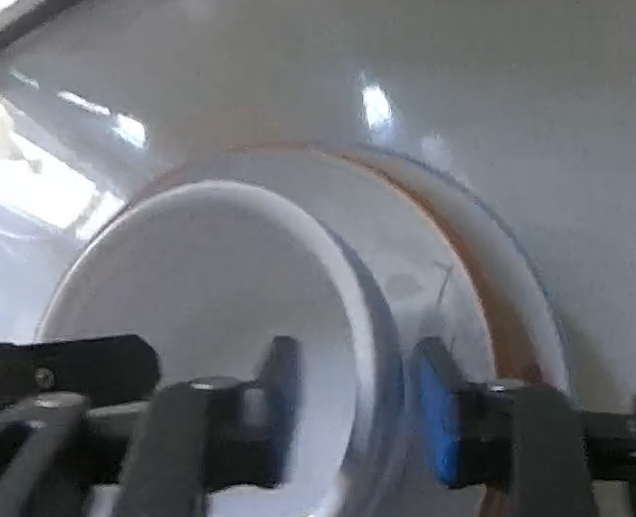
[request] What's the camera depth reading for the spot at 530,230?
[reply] Approximately 9.7 inches.
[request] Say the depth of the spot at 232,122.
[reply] It's about 13.0 inches away.
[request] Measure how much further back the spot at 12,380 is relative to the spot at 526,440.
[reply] It's 3.0 inches deeper.
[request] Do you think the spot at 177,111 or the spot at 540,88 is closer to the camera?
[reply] Going with the spot at 540,88.
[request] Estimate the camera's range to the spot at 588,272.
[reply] About 9.1 inches.
